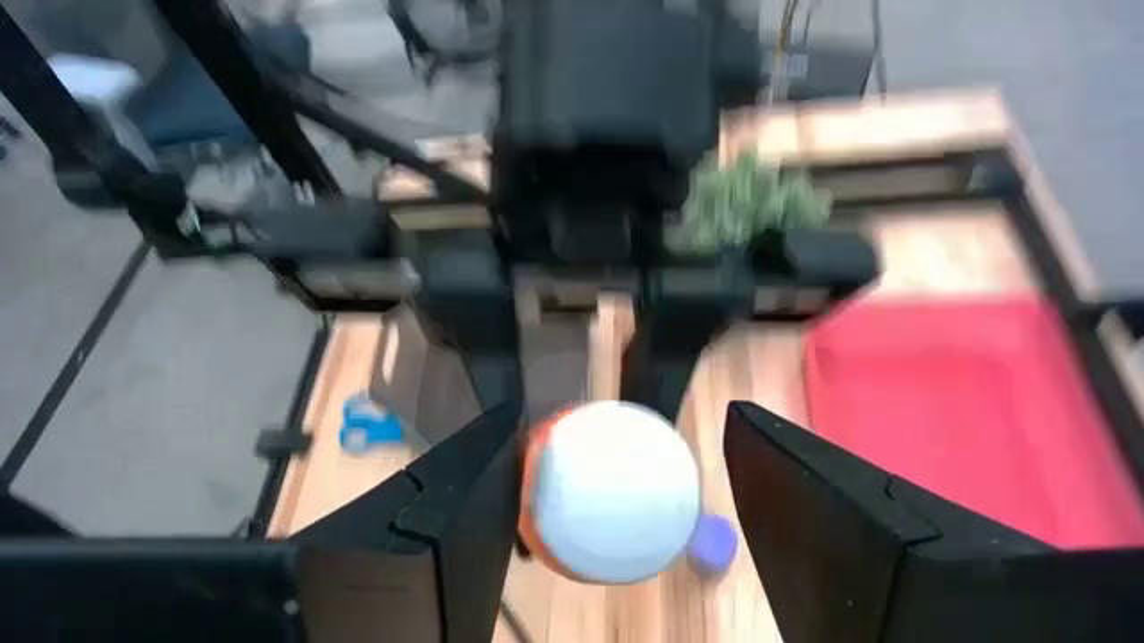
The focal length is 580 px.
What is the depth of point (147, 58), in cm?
169.8
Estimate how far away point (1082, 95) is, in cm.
182.9
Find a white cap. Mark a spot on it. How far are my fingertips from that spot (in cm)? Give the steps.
Where the fingertips would meet: pixel (630, 423), depth ≈ 10.9 cm
White cap: pixel (617, 472), depth ≈ 8.6 cm
Ahead = object depth − fingertip depth = 8.6 − 10.9 = -2.3 cm
Right of the fingertips ≈ -0.4 cm
Down from the fingertips ≈ 0.3 cm
Straight-line distance = √(ahead² + right² + down²) = √((-2.3)² + (-0.4)² + 0.3²) = 2.4 cm
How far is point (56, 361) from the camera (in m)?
1.913
